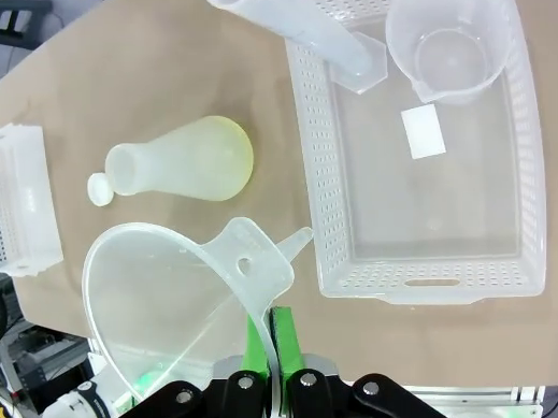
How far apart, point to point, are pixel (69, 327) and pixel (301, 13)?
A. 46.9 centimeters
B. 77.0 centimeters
B.
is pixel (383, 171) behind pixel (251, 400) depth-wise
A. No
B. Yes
B.
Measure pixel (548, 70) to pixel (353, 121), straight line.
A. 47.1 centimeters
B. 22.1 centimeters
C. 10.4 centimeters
B.
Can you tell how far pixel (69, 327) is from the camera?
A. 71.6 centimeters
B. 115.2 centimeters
A.
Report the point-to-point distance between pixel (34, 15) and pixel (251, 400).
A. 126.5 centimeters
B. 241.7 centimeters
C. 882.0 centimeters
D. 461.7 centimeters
B.
